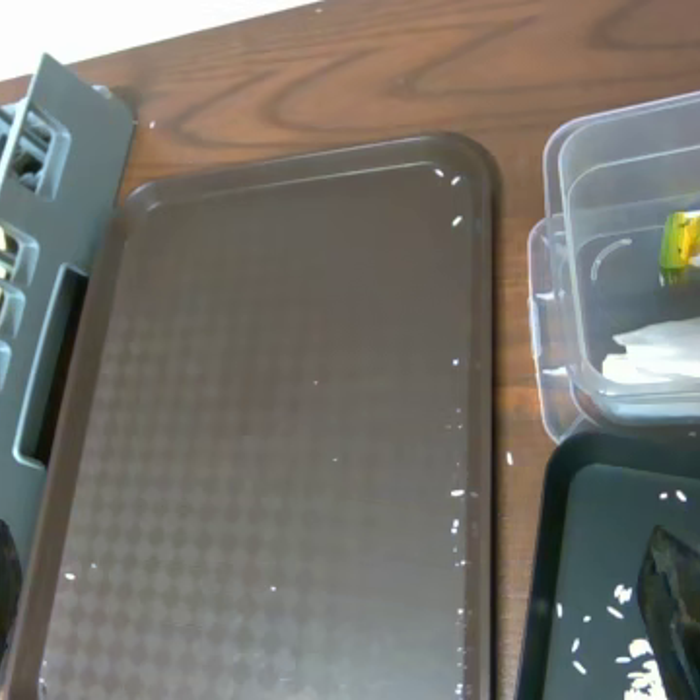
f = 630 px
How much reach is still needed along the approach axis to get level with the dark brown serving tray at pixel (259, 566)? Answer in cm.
21.4

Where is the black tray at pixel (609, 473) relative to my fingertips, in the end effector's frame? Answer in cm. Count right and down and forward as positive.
(+14.6, +12.1, +19.4)

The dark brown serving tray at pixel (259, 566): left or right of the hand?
left

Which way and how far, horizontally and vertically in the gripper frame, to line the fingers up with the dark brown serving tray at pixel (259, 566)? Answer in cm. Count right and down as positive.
(-3.8, +20.3)

